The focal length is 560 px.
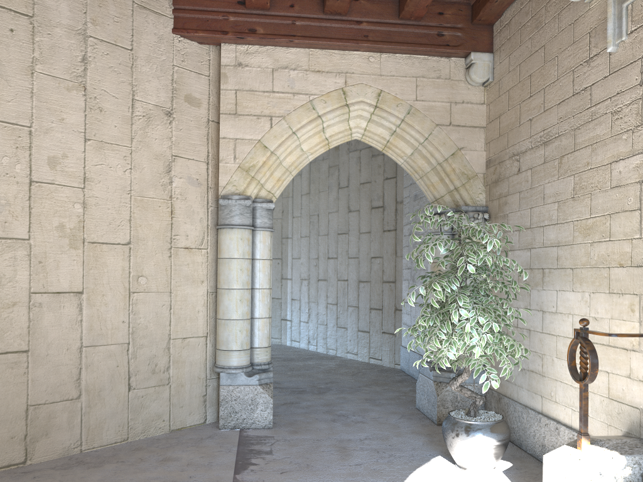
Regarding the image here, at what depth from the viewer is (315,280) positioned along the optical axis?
8.57 metres

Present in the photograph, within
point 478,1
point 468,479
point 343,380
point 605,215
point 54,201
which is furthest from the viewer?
point 343,380

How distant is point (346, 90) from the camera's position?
437cm

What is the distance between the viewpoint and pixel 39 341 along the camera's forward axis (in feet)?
11.1

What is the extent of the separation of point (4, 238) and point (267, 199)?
187 cm

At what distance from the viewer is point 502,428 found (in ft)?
10.7

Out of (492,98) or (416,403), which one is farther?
(416,403)

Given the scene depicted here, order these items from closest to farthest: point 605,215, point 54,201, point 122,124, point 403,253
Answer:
point 605,215
point 54,201
point 122,124
point 403,253

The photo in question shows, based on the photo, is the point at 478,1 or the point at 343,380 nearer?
the point at 478,1

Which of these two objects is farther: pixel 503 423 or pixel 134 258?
pixel 134 258

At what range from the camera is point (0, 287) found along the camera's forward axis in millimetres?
3232

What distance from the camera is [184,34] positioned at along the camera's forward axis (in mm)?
4107

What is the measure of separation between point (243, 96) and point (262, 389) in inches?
88.4

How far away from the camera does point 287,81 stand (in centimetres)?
432

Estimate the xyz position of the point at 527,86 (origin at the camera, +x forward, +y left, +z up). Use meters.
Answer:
(3.82, -1.41, 1.24)

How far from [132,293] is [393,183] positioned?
165 inches

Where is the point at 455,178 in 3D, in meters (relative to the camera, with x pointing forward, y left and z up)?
(4.46, -1.08, 0.71)

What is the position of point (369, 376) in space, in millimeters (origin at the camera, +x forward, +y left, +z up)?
(6473, -559, -1273)

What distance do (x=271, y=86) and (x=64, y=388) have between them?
8.57ft

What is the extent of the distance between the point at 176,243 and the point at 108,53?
1365 mm

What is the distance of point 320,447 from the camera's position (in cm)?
378

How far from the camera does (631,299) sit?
2.73 m

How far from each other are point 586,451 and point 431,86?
2.99 m
